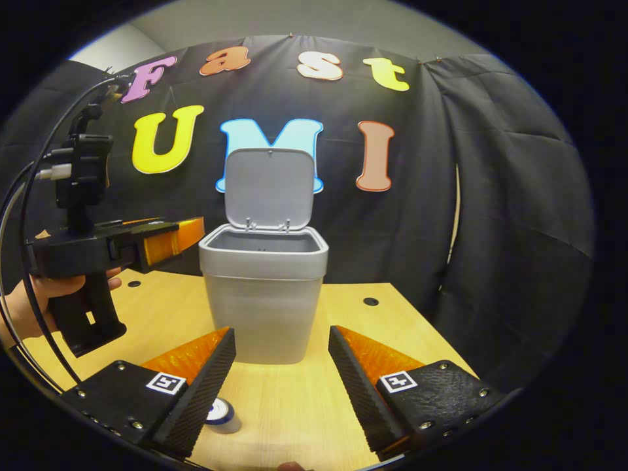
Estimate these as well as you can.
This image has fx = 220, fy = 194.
between the spot at pixel 190,142 and the spot at pixel 295,309 which is further from camera Answer: the spot at pixel 190,142
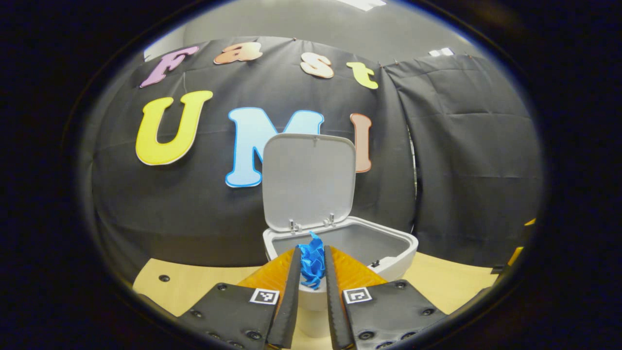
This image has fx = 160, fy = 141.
between the spot at pixel 401,99 and the blue crumpled paper at 311,260 which is further from camera Answer: the spot at pixel 401,99
